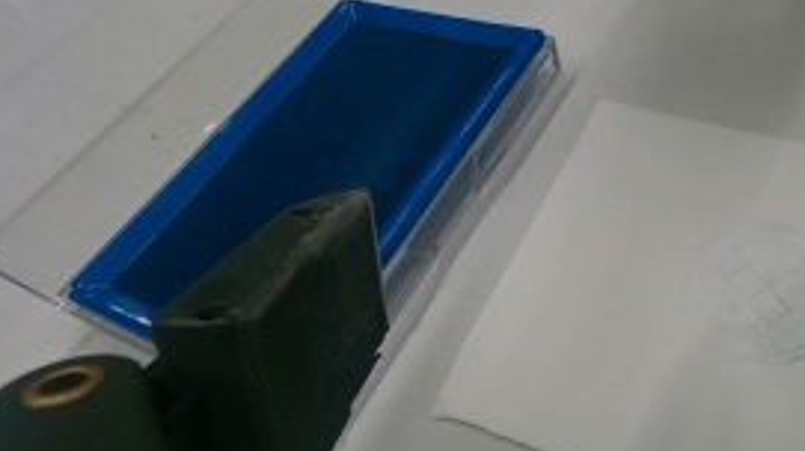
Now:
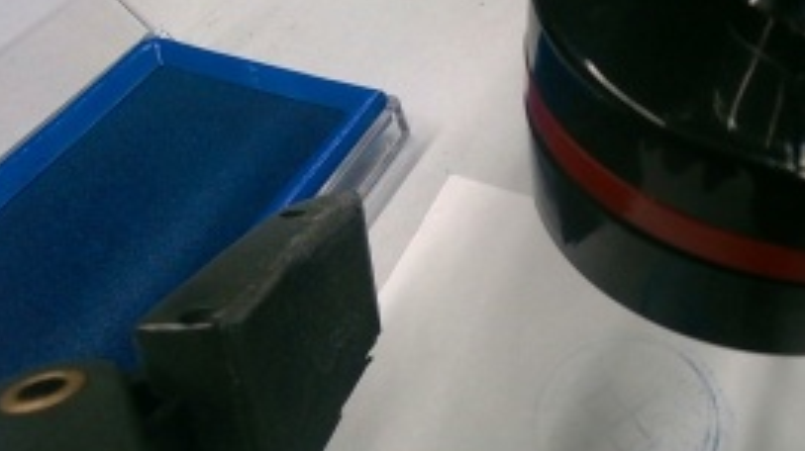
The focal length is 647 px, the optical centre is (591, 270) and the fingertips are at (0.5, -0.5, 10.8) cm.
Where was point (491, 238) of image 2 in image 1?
[640, 150]
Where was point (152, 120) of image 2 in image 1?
[353, 66]
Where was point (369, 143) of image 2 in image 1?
[531, 76]
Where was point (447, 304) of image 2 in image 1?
[603, 205]
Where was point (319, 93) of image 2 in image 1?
[486, 35]
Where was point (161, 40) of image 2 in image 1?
[354, 1]
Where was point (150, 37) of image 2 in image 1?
out of view
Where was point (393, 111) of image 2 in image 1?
[549, 48]
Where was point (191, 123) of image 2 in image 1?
[386, 65]
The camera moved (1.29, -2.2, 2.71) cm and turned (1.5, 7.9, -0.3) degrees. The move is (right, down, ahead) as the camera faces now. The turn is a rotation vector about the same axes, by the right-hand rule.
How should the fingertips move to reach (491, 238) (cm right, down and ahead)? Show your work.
Same point in image 1: (640, 150)
Lens distortion: small
With the camera's turn undone = (640, 150) rotated by (-1.5, -7.9, 0.3) degrees = (551, 168)
Shift in y = 168 - 238 = -70 px
Pixels from centre = 168 - 270 = -102 px
Depth = (focal length * move down - pixels from centre * move ahead) / shift = (647 * (-2.2) - (-102) * 2.71) / (-70) = (-1423.4 - (-276.42)) / (-70) = -1146.98 / (-70) = 16.4 cm
Right of the camera = (x - centre x) * depth / focal length = (491 - 591) * 16.4 / 647 = -2.5 cm
Down from the camera = (y - centre y) * depth / focal length = (238 - 270) * 16.4 / 647 = -0.8 cm
Offset = (right, down, depth) - fingertips = (-2.5, -0.8, 16.4) - (0.5, -0.5, 10.8) = (-3.0, -0.3, 5.6) cm
Between the fingers? no
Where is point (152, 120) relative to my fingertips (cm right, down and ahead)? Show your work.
Same point in image 1: (353, 66)
Lens distortion: small
With the camera's turn undone = (353, 66) rotated by (-1.5, -7.9, 0.3) degrees = (249, 71)
Shift in x = 249 - 152 = 97 px
Pixels from centre = 249 - 591 = -342 px
Depth = (focal length * move right - pixels from centre * move ahead) / shift = (647 * 1.29 - (-342) * 2.71) / 97 = (834.63 - (-926.82)) / 97 = 1761.45 / 97 = 18.2 cm
Right of the camera: about -12.5 cm
Down from the camera: about -4.3 cm
Offset = (right, down, depth) - fingertips = (-12.5, -4.3, 18.2) - (0.5, -0.5, 10.8) = (-13.0, -3.8, 7.4) cm
Between the fingers? no
